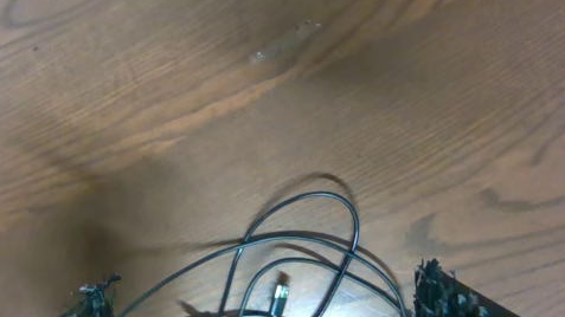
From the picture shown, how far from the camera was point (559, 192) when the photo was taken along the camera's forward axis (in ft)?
1.216

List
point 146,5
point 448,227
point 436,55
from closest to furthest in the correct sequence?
1. point 448,227
2. point 436,55
3. point 146,5

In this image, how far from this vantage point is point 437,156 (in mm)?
386

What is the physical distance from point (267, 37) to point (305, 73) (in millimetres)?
60

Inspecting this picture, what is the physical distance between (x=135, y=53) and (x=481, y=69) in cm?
36.8

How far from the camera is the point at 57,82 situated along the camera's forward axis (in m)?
0.443

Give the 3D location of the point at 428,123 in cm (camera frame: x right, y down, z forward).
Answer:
(14.2, -3.4, 39.2)

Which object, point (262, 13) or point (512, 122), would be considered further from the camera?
point (262, 13)

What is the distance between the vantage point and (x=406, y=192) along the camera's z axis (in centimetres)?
38.4

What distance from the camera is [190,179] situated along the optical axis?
40.7 cm

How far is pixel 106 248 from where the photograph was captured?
0.404 m

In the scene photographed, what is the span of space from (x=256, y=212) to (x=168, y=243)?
0.100 m

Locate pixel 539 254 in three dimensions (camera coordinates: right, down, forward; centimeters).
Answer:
(23.4, 8.9, 36.4)

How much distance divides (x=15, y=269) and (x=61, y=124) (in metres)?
0.175

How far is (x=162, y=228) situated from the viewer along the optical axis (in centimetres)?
40.1

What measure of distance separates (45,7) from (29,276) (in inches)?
12.82

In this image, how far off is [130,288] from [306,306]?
0.187 m

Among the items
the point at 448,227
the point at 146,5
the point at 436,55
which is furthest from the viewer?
the point at 146,5

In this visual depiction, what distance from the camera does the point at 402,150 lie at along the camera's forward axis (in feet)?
1.281

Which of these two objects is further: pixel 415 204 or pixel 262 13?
pixel 262 13

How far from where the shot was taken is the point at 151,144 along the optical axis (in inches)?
16.46

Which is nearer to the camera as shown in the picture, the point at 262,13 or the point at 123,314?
the point at 123,314

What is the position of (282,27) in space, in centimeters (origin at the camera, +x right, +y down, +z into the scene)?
(-0.1, -14.1, 42.4)
